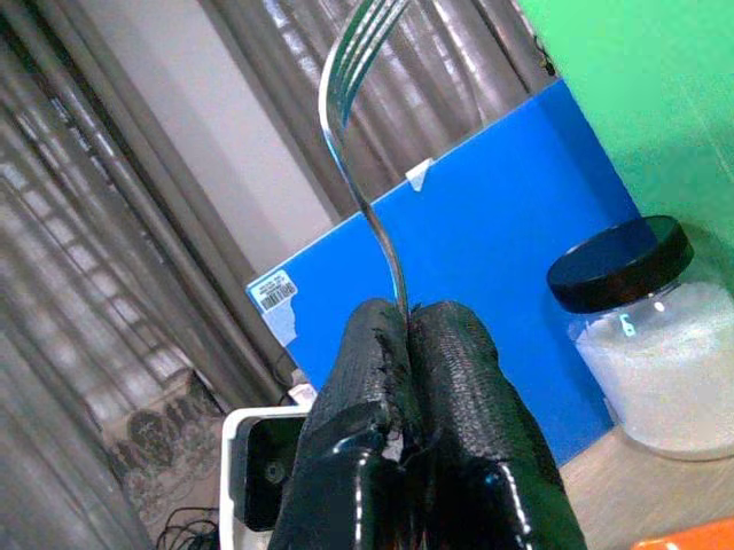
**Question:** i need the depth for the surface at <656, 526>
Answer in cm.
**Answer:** 31.3 centimetres.

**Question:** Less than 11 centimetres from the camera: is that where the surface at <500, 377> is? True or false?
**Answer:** true

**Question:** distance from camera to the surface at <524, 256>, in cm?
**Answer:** I'd say 41.9 centimetres.

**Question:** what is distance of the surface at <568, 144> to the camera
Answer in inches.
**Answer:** Approximately 16.8 inches.

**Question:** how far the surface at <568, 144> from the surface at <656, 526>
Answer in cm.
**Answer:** About 31.1 centimetres.

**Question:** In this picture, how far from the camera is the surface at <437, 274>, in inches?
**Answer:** It's 16.3 inches away.

